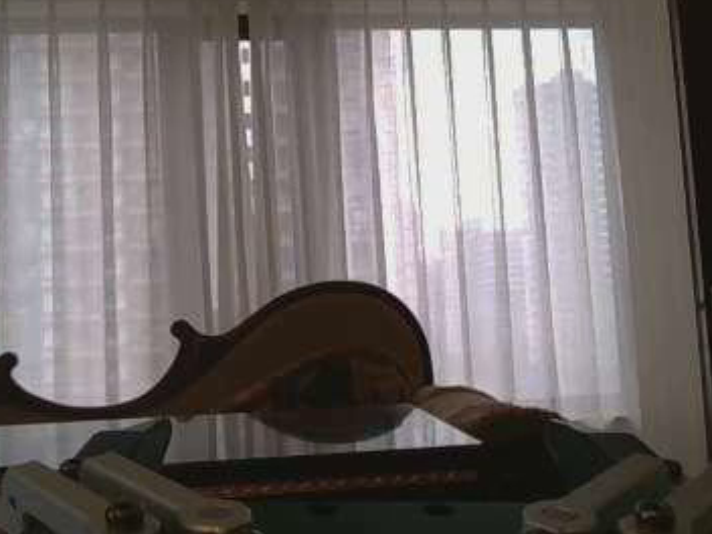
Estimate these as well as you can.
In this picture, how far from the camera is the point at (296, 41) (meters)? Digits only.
3.24
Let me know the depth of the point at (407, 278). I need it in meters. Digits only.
3.23
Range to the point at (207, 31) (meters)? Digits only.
3.17
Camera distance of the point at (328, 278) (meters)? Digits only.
3.17
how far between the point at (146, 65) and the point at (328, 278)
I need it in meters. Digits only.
1.12
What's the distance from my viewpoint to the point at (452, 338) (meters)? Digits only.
3.24
